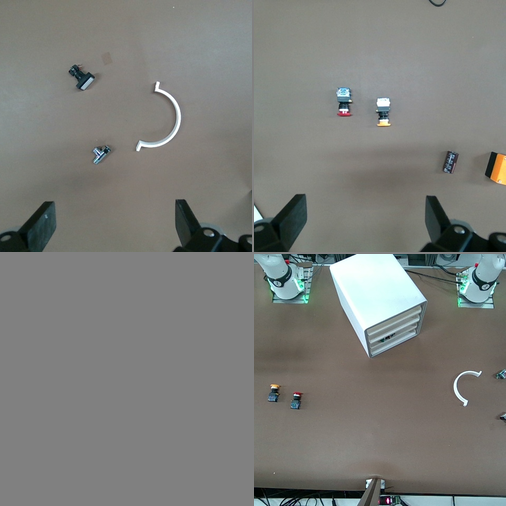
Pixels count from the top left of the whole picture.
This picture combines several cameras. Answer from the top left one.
- teleop check: sideways distance from claw to the chrome fitting seen at x=101, y=153 in cm? Positive means right.
= -6.8
- teleop check: sideways distance from claw to the black switch seen at x=81, y=78 in cm? Use signs: + is right.
= -11.4
- How far forward is the chrome fitting seen at x=101, y=153, measured from the fingertips along where the gripper points in cm?
= 39.5
- what depth is the black switch seen at x=81, y=78 at
(Unit: cm)
= 52.8
